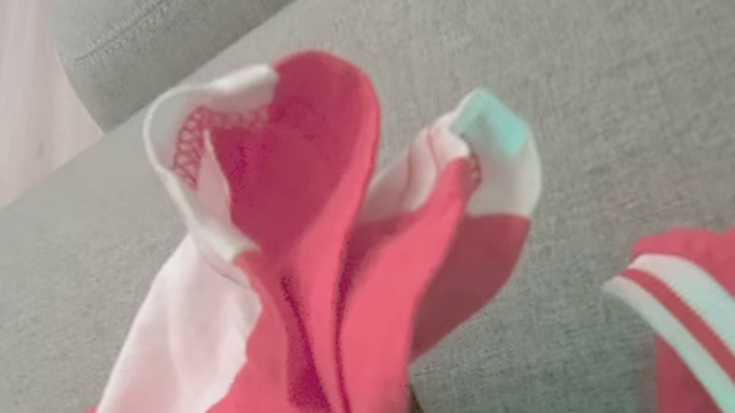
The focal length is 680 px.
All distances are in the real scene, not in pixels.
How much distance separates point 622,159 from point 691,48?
0.102 feet

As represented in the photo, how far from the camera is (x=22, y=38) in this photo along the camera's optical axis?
1.389 meters

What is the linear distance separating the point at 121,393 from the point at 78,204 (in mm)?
178

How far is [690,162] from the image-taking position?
0.158 m

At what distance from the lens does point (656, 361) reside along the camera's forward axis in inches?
5.57

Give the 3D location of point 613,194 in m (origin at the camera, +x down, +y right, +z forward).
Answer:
(-0.002, 0.058, 0.164)

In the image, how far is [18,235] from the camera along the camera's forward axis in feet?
1.119

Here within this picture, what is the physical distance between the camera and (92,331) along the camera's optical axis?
0.258 meters

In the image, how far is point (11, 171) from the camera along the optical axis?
122.5 cm

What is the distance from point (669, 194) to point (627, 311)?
2.8cm

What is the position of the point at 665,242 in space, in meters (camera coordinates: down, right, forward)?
(0.007, 0.057, 0.130)

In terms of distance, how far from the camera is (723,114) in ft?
0.524

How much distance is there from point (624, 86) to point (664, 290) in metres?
0.071

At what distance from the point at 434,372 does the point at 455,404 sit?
0.033 feet

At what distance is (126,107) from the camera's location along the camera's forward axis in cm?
47.3

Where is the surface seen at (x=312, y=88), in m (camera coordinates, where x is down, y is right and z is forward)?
(-0.017, -0.008, 0.104)

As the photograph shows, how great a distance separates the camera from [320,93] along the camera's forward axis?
10.4 cm
